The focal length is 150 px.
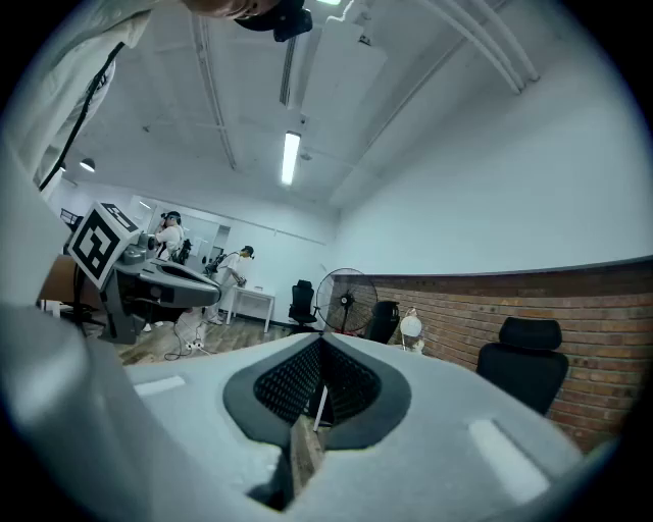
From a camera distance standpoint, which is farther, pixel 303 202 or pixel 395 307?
pixel 303 202

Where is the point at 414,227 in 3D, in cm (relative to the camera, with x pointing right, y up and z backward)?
(90.5, 30.4, -144.6)

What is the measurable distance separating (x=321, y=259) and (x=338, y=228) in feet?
2.90

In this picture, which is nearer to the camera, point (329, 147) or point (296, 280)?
point (329, 147)

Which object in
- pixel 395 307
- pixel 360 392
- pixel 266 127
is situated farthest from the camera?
pixel 266 127

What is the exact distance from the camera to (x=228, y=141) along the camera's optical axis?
2400 mm

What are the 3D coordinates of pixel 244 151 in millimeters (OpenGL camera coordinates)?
(-1754, 2281, -2716)

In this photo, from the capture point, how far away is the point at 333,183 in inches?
121.56

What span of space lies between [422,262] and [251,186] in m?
3.94

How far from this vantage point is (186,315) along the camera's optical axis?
215.2cm

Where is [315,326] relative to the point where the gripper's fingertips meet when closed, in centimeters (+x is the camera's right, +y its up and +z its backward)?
(-23.9, -158.5, -336.9)

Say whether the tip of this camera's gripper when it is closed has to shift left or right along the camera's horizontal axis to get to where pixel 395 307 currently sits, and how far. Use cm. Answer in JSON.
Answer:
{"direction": "right", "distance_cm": 64.3}

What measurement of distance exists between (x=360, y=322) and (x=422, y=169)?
84.79 inches

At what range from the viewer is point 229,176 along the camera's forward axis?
328.9 centimetres

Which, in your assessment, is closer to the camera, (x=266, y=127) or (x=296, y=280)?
(x=266, y=127)

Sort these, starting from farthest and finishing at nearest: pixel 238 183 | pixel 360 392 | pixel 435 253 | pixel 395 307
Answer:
pixel 238 183, pixel 395 307, pixel 435 253, pixel 360 392

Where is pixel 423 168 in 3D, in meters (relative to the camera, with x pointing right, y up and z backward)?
(1.073, 0.977, -1.401)

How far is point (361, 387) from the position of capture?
6.8 cm

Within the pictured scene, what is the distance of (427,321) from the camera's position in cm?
119.2

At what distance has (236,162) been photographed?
10.175 feet

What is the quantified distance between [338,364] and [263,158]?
12.469ft

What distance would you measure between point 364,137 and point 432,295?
218.5 centimetres

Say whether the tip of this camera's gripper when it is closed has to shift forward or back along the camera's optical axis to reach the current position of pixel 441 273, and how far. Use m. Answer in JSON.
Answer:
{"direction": "forward", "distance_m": 0.951}

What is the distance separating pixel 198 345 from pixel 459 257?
9.456 feet

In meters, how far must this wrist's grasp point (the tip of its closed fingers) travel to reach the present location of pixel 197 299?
0.15

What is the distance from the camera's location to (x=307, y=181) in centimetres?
321.6

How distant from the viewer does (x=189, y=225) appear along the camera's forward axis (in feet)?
10.15
